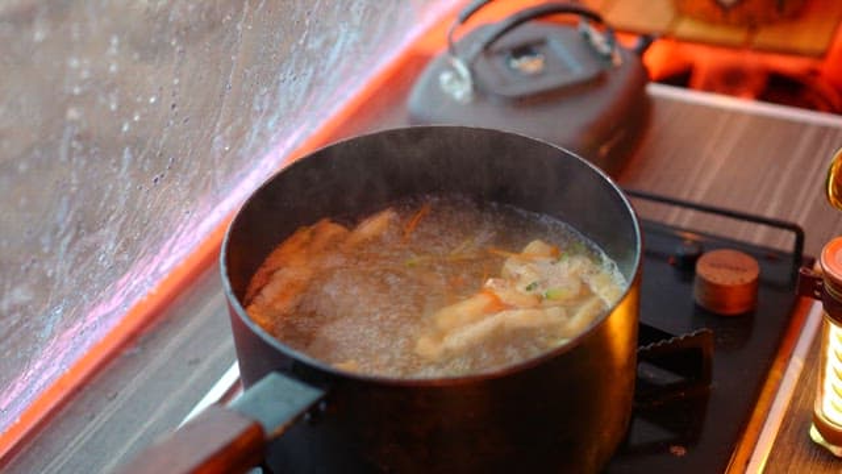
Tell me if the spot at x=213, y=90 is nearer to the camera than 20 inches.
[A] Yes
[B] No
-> B
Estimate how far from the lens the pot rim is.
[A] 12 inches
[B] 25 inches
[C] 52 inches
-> B
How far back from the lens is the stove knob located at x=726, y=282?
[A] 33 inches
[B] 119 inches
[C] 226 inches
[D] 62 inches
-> A
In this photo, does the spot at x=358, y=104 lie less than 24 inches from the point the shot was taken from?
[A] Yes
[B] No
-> B
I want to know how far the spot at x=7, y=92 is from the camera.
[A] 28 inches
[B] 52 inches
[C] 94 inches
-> A
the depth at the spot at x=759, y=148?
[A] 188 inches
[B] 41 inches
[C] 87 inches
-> B
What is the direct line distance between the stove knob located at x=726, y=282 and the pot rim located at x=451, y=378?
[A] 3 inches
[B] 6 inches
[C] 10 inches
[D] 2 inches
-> C
